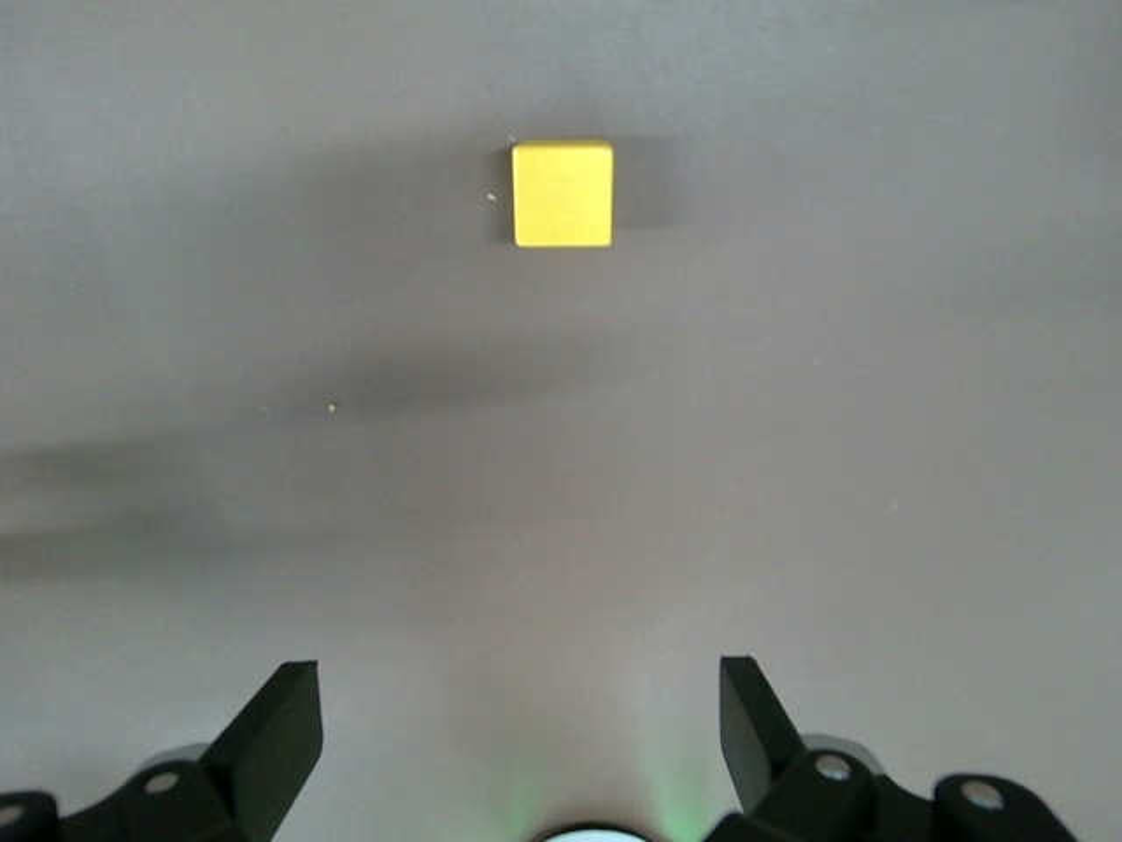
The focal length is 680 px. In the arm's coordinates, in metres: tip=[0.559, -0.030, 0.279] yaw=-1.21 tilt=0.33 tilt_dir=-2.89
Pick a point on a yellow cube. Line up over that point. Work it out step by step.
Yellow cube: at (563, 176)
Going straight down, the gripper lands at: (558, 327)
Offset right in the image ≈ 0.006 m
Offset up in the image ≈ 0.091 m
Image right, in the arm's axes = (cos(yaw), sin(yaw)) = (cos(-1.21), sin(-1.21)) = (0.353, -0.936)
Image up, in the arm's axes = (-sin(yaw), cos(yaw)) = (0.936, 0.353)
Move = offset right × image right + offset up × image up = 0.006 × (0.353, -0.936) + 0.091 × (0.936, 0.353) = (0.087, 0.027) m
Goal = tip + move = (0.559, -0.030) + (0.087, 0.027) = (0.646, -0.003) m
Distance to move = √(0.087² + 0.027²) = 0.091 m
Already lined up (within 0.02 m)? 0.091 ≥ 0.02, so no
